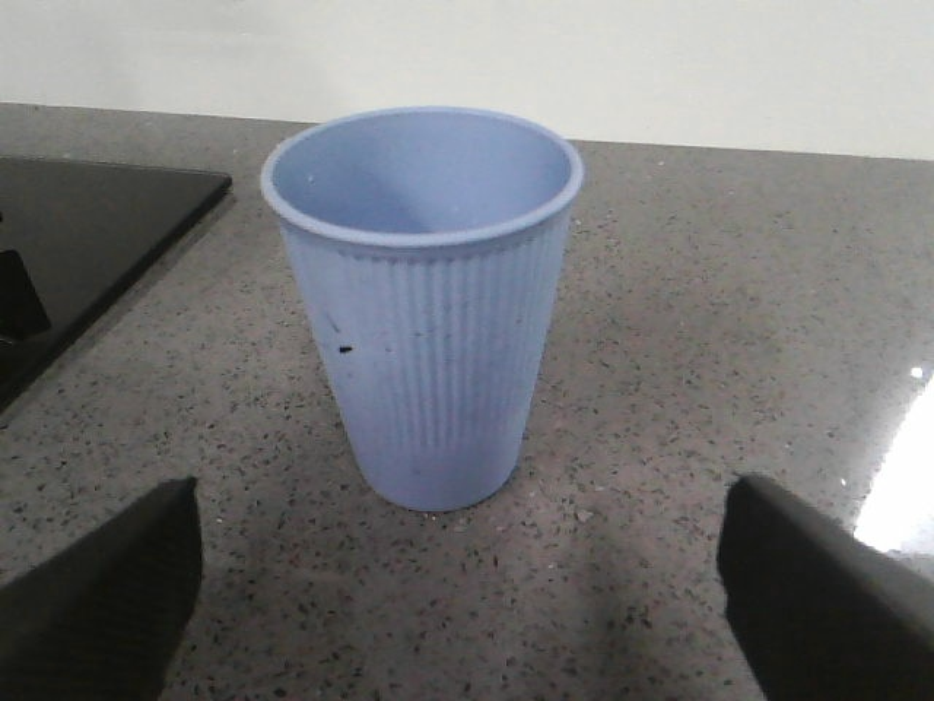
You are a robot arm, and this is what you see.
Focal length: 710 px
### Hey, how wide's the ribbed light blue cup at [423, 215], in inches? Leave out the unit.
3

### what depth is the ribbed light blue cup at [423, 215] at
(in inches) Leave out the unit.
9

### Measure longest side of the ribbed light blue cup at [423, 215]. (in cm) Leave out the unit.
11

